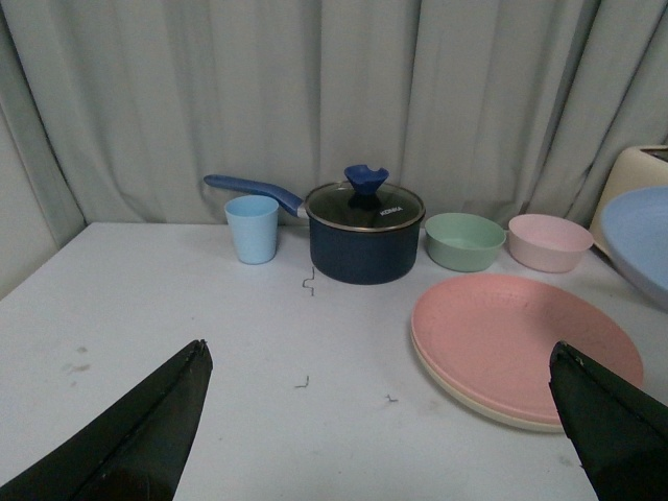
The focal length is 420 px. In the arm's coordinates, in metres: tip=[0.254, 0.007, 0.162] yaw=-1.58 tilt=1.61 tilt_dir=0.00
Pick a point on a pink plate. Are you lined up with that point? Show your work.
Pink plate: pixel (487, 329)
Spot straight below the gripper: below the picture
Error right in the picture ≈ 0.178 m
Error up in the picture ≈ 0.310 m
Picture right, in the arm's axes = (cos(yaw), sin(yaw)) = (cos(-1.58), sin(-1.58)) = (-0.009, -1.000)
Picture up, in the arm's axes = (-sin(yaw), cos(yaw)) = (1.000, -0.009)
Move = error right × picture right + error up × picture up = 0.178 × (-0.009, -1.000) + 0.310 × (1.000, -0.009) = (0.308, -0.181) m
Goal = tip + move = (0.254, 0.007) + (0.308, -0.181) = (0.562, -0.174) m
Distance to move = √(0.308² + (-0.181)²) = 0.357 m
Lined up (within 0.02 m)? 0.357 ≥ 0.02, so no
